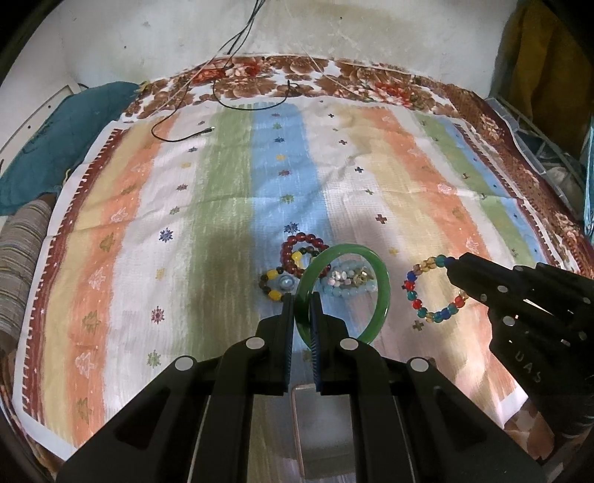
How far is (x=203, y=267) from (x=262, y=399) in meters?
0.178

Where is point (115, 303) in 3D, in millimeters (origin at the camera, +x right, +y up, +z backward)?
(-258, -81, -233)

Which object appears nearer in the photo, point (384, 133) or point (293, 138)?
point (293, 138)

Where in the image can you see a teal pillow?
[67,141]

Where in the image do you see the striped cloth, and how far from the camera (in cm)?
[186,242], 29.4 cm

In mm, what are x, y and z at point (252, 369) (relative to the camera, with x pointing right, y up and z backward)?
(-16, -41, -66)

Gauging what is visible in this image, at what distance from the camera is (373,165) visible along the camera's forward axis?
415 millimetres

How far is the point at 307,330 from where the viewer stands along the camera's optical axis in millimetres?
116

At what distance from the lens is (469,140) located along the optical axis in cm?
60.2

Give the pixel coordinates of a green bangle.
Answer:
[384,286]

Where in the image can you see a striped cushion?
(22, 253)

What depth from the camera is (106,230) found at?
11.60 inches

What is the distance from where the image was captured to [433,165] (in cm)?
46.0

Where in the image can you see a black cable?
(206, 130)

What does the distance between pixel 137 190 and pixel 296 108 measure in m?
0.442

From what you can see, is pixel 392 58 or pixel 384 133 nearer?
pixel 384 133

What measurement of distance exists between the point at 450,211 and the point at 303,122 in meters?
0.386

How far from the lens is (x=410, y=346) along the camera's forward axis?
0.241m

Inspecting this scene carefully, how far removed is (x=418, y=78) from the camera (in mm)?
720

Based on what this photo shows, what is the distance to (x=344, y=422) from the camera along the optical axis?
0.189m

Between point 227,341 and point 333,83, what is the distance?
799 millimetres

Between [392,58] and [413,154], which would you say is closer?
[413,154]

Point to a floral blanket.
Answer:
[501,130]
